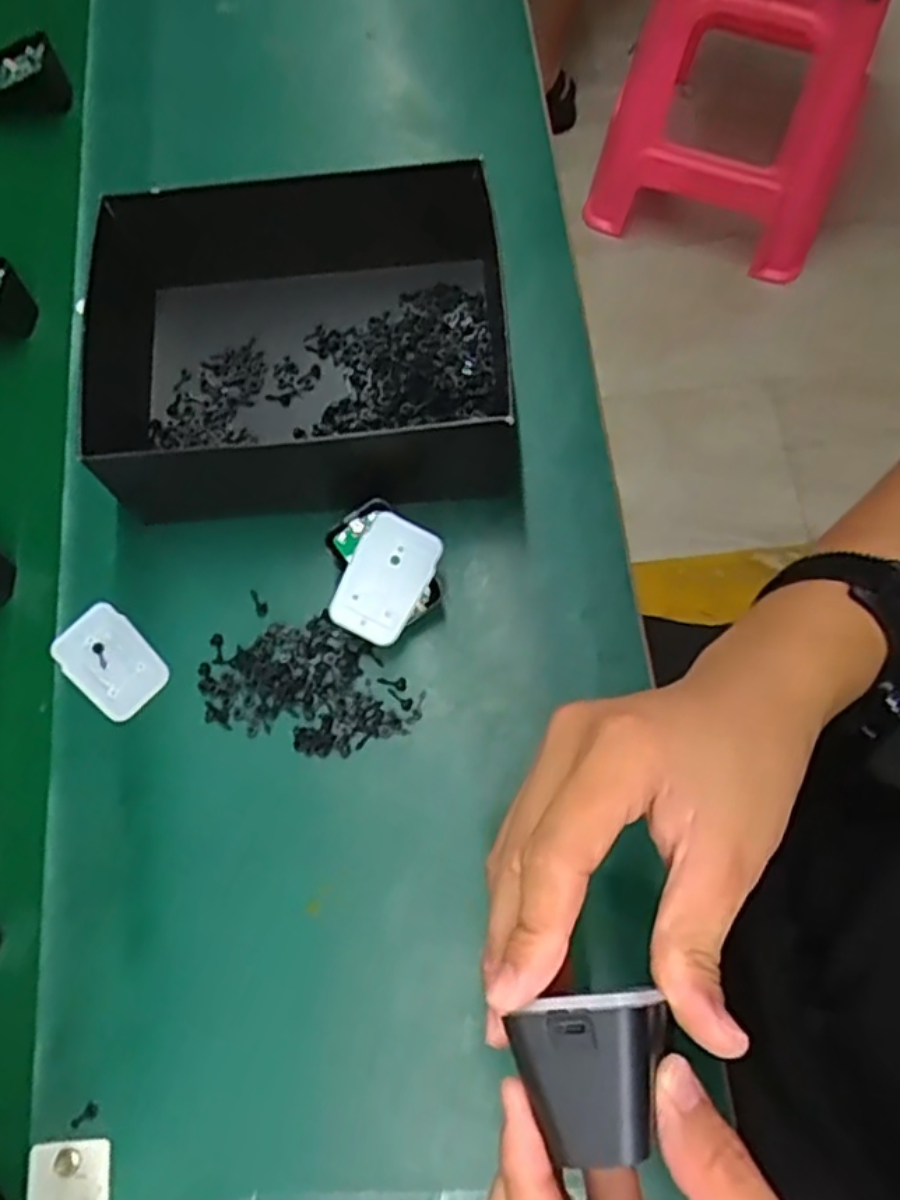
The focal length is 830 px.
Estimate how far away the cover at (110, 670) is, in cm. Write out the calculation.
Edges: (73, 622), (146, 706)
Real span: about 6.5 cm
Span in the image = sqrt((146 - 73)^2 + (706 - 622)^2) = 111 px
Distance from the camera = focal length * real span / span in the image = 830 * 6.5 / 111 = 48.6 cm
